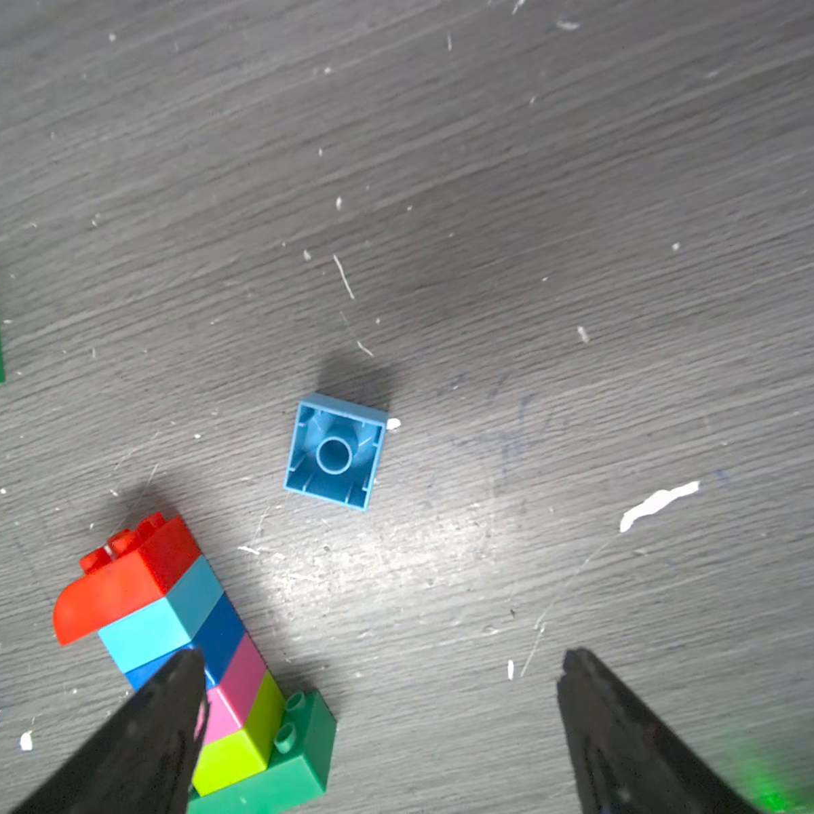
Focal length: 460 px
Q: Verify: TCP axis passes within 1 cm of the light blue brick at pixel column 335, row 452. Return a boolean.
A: False
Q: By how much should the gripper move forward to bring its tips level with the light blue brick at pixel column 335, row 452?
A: 8.2 cm
